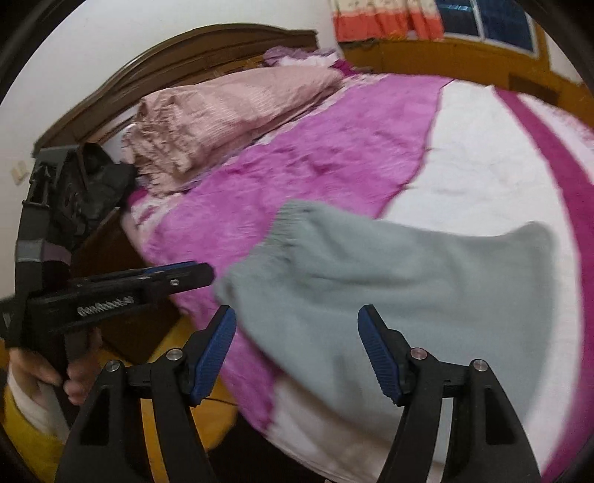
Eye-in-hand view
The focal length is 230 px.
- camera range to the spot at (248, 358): 0.185 metres.
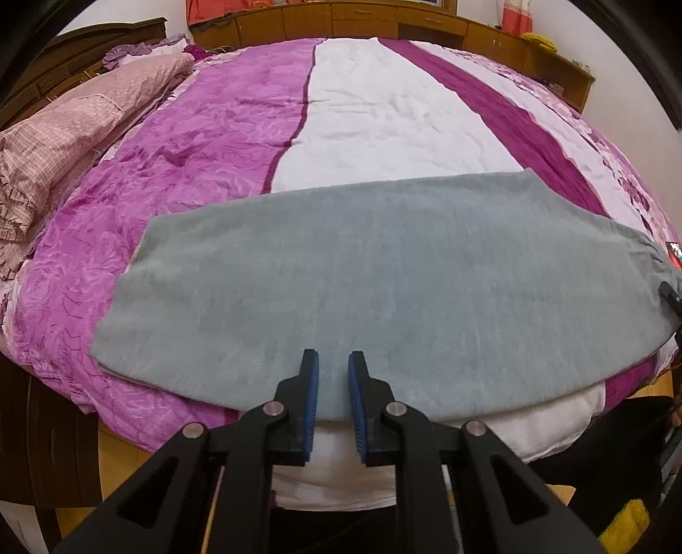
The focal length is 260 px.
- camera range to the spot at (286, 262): 0.165 metres.
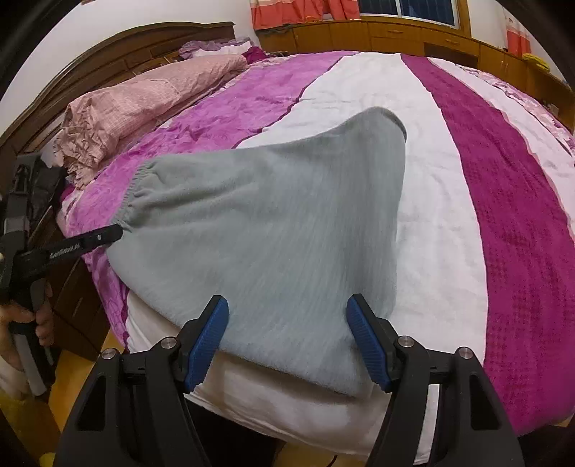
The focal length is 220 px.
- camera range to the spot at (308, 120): 0.305 metres.
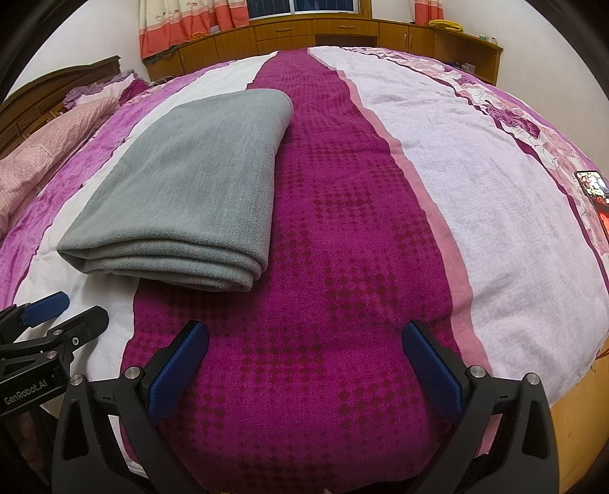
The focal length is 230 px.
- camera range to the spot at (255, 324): 0.100 metres.
